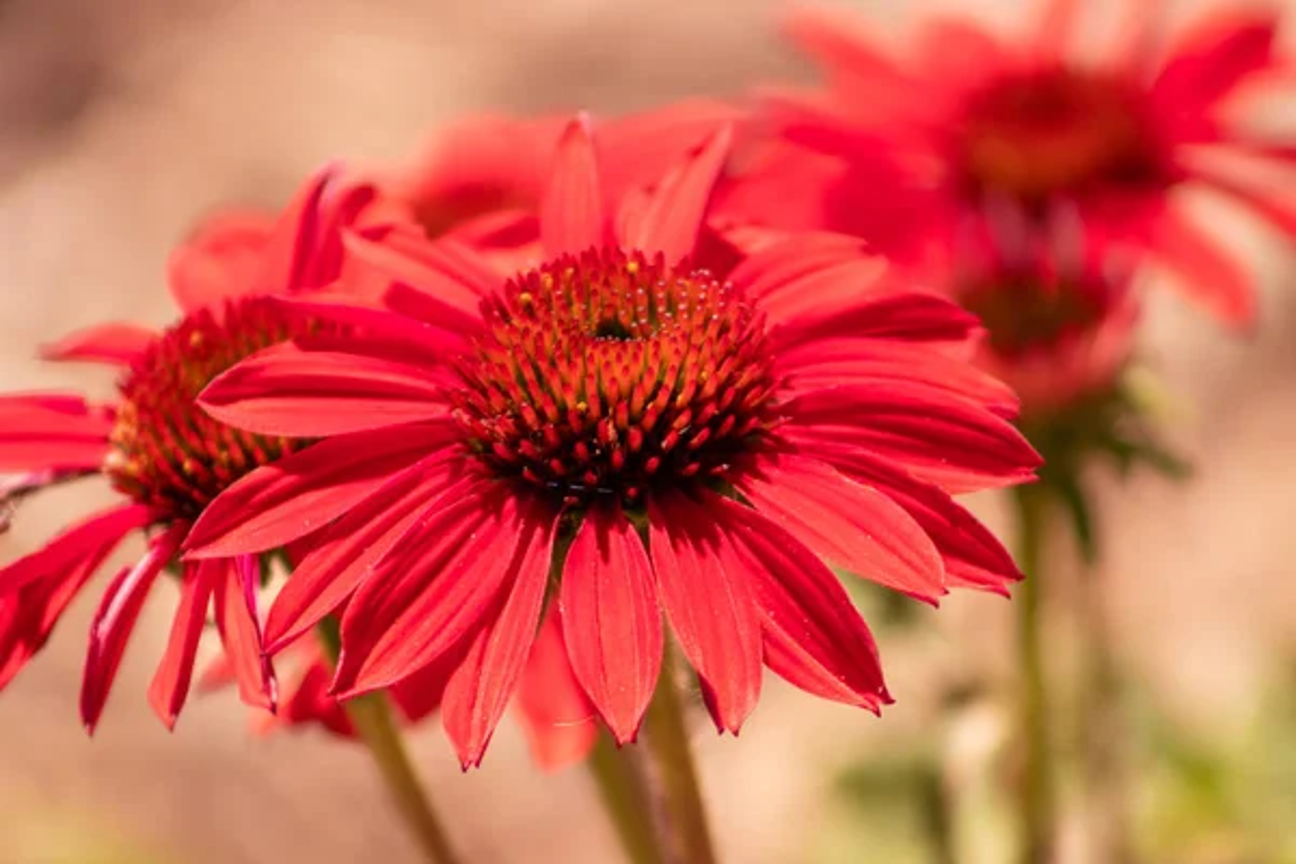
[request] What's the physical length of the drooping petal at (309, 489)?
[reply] 2.9 centimetres.
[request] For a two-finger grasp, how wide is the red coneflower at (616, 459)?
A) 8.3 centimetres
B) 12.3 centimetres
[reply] A
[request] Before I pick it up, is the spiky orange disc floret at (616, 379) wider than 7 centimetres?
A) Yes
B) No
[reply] B
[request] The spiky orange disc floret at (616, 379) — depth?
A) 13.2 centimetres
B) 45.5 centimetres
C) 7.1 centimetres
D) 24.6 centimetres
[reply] D
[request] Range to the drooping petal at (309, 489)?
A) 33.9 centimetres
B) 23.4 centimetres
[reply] B
